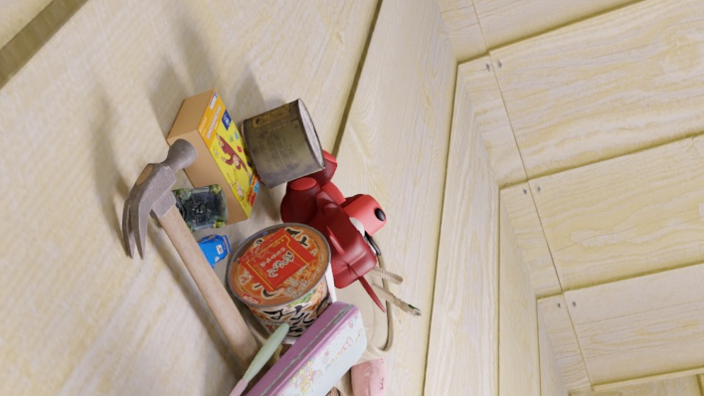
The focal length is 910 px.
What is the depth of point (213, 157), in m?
1.03
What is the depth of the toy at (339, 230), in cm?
117.0
